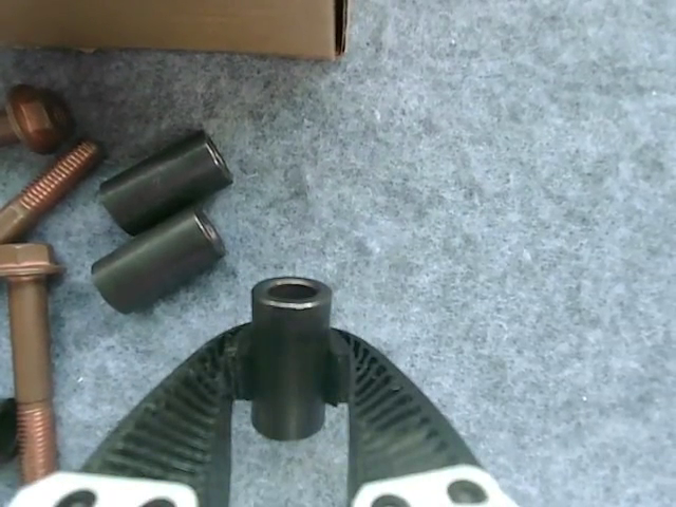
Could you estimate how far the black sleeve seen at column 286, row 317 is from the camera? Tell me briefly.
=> 10.5cm from the camera.
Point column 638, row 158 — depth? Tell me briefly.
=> 14.7cm.
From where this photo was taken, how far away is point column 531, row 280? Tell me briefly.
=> Roughly 14.4cm.
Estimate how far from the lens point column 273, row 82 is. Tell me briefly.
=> Maybe 15.2cm.
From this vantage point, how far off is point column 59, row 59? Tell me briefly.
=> Close to 15.4cm.
